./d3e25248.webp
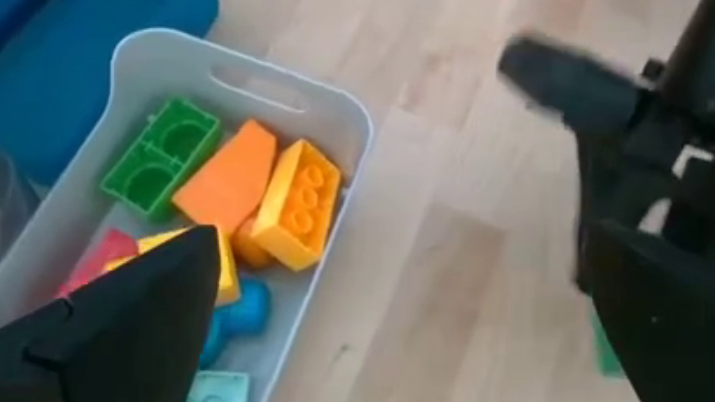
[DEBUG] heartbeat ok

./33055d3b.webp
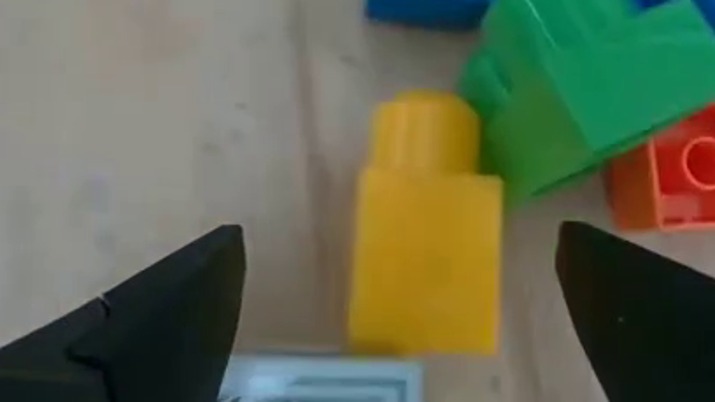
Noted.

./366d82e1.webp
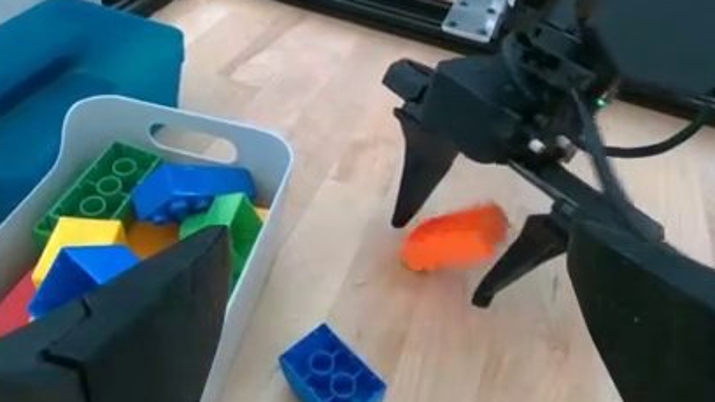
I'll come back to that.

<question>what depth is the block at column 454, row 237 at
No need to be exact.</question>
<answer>roughly 34 centimeters</answer>
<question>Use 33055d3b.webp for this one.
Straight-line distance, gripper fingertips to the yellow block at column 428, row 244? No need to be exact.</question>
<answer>roughly 2 centimeters</answer>
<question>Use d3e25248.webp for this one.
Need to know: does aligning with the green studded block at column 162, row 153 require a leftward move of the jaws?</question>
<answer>yep</answer>
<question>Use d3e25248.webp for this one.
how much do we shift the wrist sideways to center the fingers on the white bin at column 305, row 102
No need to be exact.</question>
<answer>left by 3 centimeters</answer>
